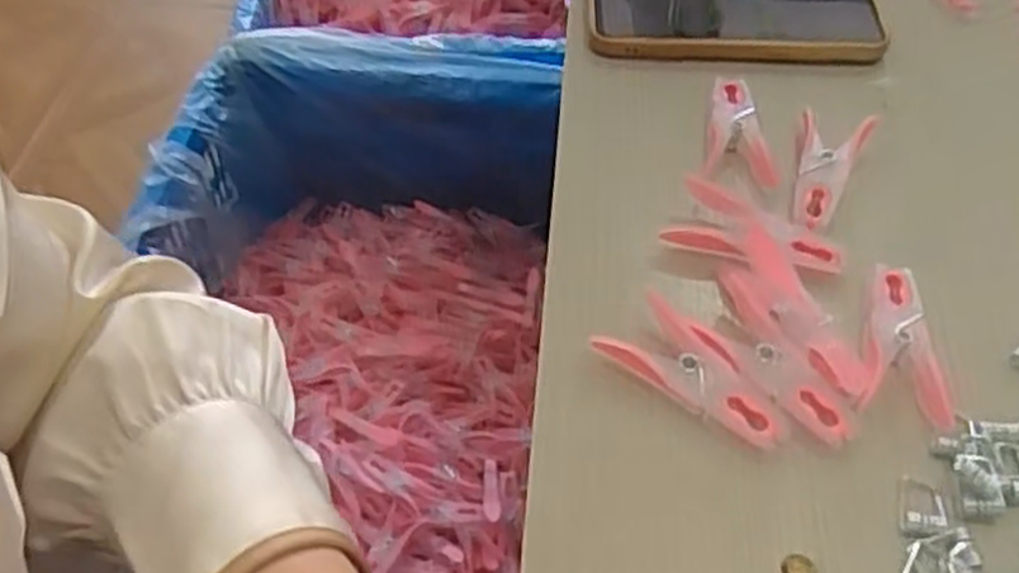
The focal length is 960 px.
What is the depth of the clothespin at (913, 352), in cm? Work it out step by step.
Edge pixels: (879, 265), (950, 431)
Real span ≈ 7.2 cm
Span in the image = √((950 − 879)² + (431 − 265)²) = 181 px
Depth = focal length × real span / span in the image = 960 × 7.2 / 181 = 38.2 cm
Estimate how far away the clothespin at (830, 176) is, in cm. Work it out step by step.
Edge pixels: (812, 110), (794, 221)
Real span ≈ 5.2 cm
Span in the image = √((812 − 794)² + (221 − 110)²) = 112 px
Depth = focal length × real span / span in the image = 960 × 5.2 / 112 = 44.6 cm
